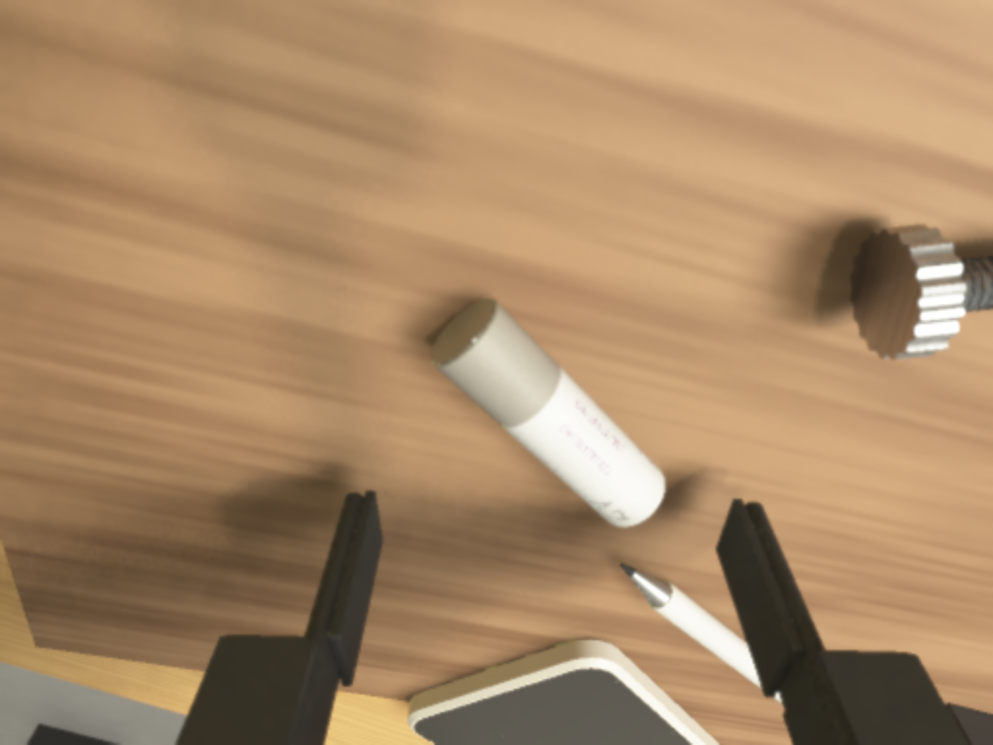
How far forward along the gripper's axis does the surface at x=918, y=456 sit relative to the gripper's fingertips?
11 mm
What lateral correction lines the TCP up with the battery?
left 2 mm
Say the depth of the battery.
98 mm
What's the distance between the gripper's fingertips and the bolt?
71 mm
